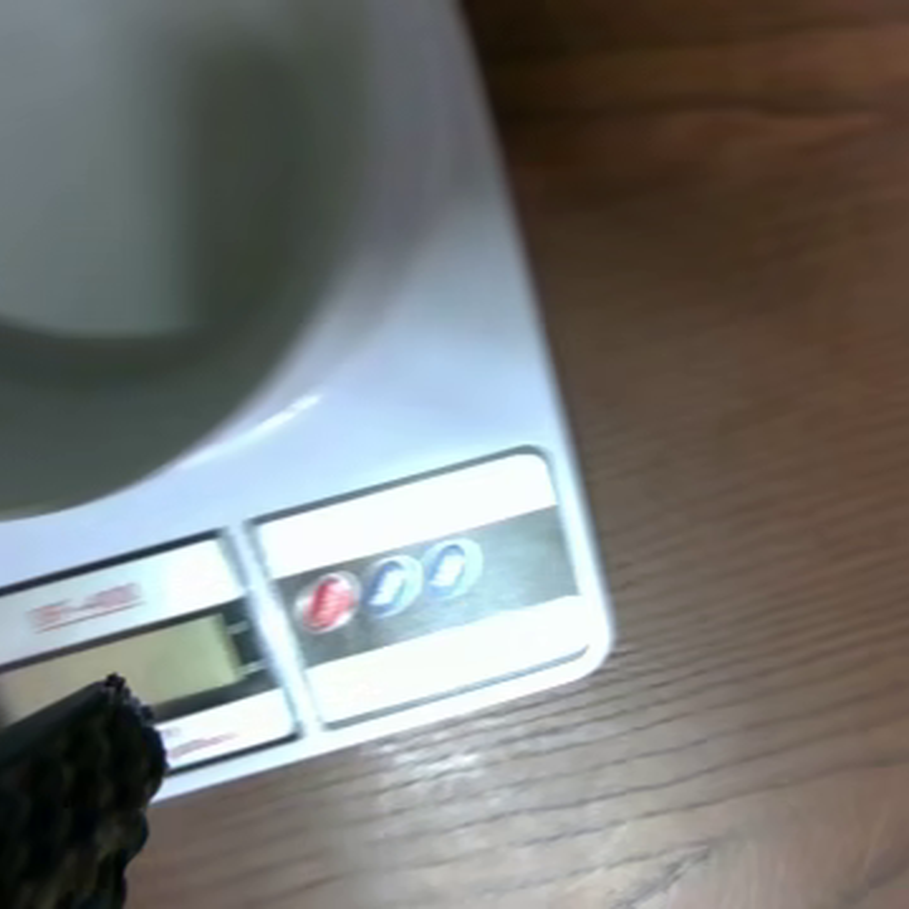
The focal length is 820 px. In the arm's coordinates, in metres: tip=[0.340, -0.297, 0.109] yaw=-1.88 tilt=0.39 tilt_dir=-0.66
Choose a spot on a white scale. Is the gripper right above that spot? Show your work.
White scale: at (329, 589)
Spot straight below the gripper: (490, 560)
Gap right in the image ≈ -0.037 m
Gap up in the image ≈ -0.006 m
Image right, in the arm's axes = (cos(yaw), sin(yaw)) = (cos(-1.88), sin(-1.88)) = (-0.304, -0.953)
Image up, in the arm's axes = (-sin(yaw), cos(yaw)) = (0.953, -0.304)
Move = gap right × image right + gap up × image up = -0.037 × (-0.304, -0.953) + (-0.006) × (0.953, -0.304) = (0.006, 0.037) m
New position = tip + move = (0.340, -0.297) + (0.006, 0.037) = (0.346, -0.260) m
Distance to move = √(0.006² + 0.037²) = 0.037 m
Lined up (within 0.02 m)? 0.037 ≥ 0.02, so no
